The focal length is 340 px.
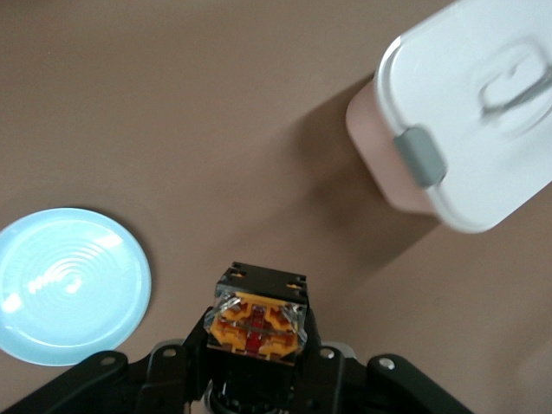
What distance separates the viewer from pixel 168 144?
439 mm

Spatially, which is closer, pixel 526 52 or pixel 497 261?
pixel 526 52

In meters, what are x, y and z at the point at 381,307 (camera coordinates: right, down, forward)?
(0.163, 0.154, 0.512)

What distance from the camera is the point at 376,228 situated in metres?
0.511

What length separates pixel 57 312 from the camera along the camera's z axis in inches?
15.78

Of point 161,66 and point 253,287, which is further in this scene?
point 161,66

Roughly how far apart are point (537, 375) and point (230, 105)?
2.281 feet

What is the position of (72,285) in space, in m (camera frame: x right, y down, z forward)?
(-0.246, 0.095, 0.404)

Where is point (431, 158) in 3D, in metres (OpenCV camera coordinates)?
(0.165, -0.051, 0.354)

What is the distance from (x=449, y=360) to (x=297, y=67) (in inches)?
20.58

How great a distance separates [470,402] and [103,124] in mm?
703

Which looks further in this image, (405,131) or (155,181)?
(155,181)

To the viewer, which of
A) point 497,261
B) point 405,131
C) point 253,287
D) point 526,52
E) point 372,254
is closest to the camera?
point 253,287

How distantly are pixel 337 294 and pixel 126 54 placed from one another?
433 mm

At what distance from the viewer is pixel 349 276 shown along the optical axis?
0.500 metres

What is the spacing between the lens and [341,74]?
49.9cm

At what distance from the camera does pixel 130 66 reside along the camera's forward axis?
42.9cm

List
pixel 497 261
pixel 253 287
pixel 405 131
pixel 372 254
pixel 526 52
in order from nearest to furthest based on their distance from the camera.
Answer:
pixel 253 287 < pixel 405 131 < pixel 526 52 < pixel 372 254 < pixel 497 261

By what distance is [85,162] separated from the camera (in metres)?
0.415

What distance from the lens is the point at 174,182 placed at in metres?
0.441

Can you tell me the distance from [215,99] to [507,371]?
0.655 meters

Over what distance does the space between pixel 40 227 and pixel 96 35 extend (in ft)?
0.807

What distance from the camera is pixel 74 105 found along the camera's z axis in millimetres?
413
